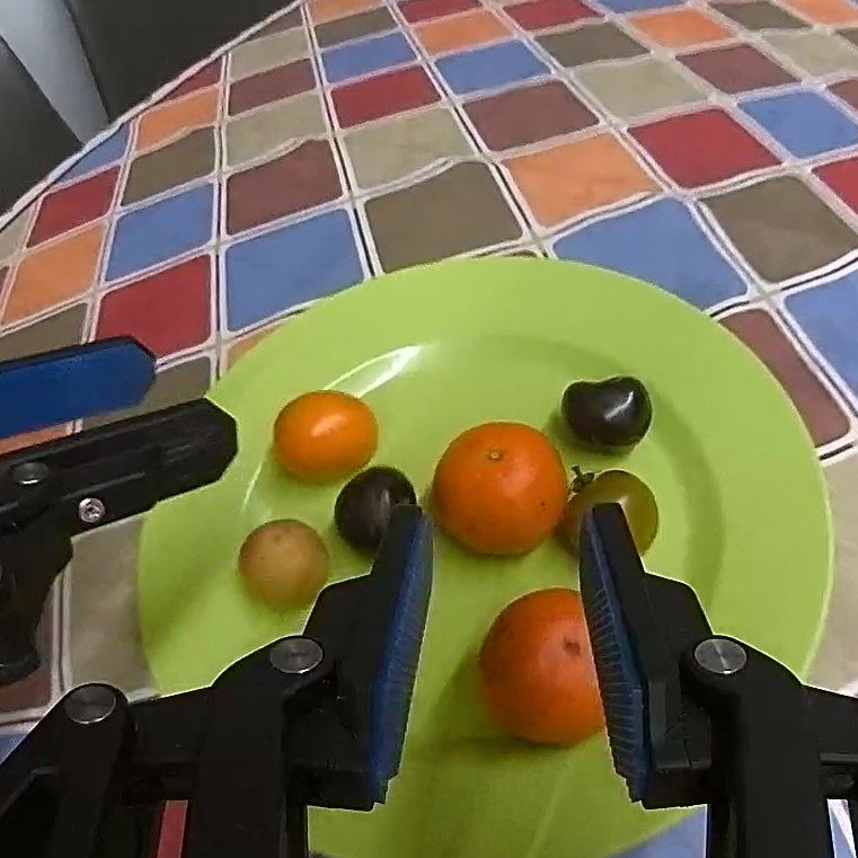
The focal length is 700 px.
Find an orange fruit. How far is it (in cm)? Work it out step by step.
Pixel: (497, 478)
Edges: (432, 489), (567, 489)
Size in the image = 567 − 432 = 135 px
True size ≈ 4.0 cm
Depth = focal length × true size ÷ size in the image = 700 × 4.0 ÷ 135 = 20.7 cm
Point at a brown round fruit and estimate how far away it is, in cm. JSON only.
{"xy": [284, 559], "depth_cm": 18.8}
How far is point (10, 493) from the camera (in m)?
0.09
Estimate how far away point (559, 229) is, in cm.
32.0
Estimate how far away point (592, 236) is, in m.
0.32
